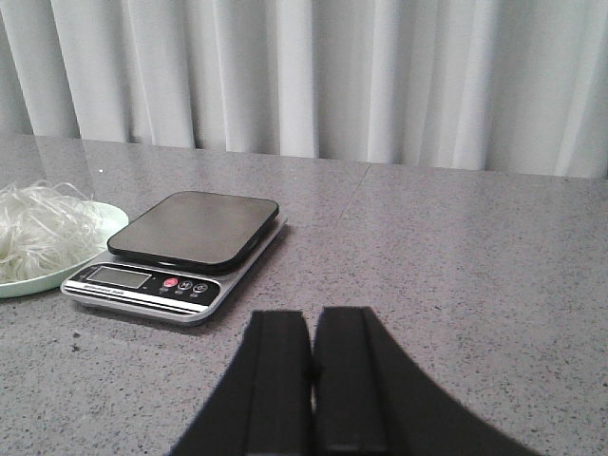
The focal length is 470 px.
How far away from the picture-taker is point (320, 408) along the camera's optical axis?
0.077 m

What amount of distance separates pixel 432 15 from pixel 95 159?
558mm

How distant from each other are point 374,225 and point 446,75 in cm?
27.6

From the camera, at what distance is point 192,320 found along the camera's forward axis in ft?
1.210

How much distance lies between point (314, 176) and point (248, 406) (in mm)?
621

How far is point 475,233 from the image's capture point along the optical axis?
1.719 ft

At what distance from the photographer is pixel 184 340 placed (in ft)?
1.227

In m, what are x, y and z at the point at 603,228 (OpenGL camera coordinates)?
(0.338, -0.013, -0.527)

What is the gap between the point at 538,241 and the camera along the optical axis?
0.504 meters

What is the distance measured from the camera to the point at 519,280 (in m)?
0.439

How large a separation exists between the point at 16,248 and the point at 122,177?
287mm

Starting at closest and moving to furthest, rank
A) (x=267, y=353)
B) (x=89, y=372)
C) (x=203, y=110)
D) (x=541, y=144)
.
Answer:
(x=267, y=353), (x=89, y=372), (x=541, y=144), (x=203, y=110)

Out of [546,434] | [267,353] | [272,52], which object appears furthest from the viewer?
[272,52]

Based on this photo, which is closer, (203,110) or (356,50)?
(356,50)

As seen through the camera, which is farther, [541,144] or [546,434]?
[541,144]

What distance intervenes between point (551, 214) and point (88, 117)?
2.594ft

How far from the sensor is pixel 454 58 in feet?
2.156

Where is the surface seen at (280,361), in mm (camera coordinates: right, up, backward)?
(-4, -27, -87)

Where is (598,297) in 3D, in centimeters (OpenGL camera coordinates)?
(26.2, -7.1, -41.5)

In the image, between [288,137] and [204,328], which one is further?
[288,137]

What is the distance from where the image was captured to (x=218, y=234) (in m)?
0.458

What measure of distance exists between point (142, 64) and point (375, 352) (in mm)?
805

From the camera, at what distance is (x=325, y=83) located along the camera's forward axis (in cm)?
73.6
